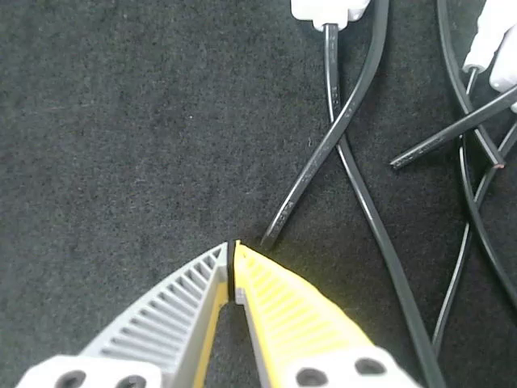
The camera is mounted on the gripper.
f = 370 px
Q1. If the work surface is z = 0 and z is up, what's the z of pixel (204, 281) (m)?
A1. around 0.031 m

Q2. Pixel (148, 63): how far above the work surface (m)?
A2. around 0.000 m

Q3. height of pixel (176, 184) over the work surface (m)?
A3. around 0.000 m

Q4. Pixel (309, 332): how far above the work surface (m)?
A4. around 0.050 m

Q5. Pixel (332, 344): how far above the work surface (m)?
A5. around 0.054 m

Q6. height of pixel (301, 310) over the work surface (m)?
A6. around 0.043 m

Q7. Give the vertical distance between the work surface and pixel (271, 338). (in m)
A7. around 0.049 m

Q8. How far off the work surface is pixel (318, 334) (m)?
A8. around 0.051 m

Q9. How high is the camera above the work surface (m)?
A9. around 0.139 m

